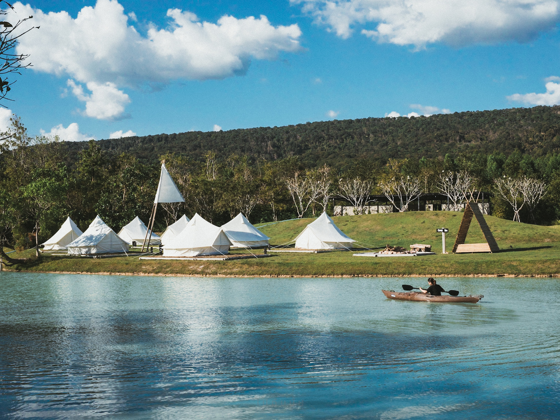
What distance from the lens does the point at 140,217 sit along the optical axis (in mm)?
69182

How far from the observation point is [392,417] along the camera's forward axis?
8.98 metres

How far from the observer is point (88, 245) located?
144ft

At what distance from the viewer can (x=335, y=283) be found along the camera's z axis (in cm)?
2681

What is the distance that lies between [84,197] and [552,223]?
6486 centimetres

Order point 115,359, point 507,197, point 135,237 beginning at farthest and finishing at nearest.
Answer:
point 507,197, point 135,237, point 115,359

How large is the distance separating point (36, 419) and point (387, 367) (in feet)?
23.6

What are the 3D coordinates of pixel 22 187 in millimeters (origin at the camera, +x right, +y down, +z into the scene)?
(-26843, -2343, 54304)

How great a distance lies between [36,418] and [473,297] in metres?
15.6

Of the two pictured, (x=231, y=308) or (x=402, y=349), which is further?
(x=231, y=308)

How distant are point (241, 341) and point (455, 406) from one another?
674 cm

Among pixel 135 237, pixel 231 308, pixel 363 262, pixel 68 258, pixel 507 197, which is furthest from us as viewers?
pixel 507 197

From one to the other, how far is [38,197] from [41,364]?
148 ft

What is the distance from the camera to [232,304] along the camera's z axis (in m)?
21.2

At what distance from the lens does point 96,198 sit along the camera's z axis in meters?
69.0

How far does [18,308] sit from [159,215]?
179 ft

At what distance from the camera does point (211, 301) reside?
22108 mm

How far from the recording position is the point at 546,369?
11.4 m

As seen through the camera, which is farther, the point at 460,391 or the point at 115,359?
the point at 115,359

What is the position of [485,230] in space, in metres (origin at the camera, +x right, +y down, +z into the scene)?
(14.10, 1.42, 35.72)

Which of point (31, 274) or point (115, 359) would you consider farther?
point (31, 274)

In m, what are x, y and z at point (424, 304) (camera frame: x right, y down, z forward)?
(5.65, 3.69, 20.36)

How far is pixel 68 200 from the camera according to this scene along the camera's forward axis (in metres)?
67.3
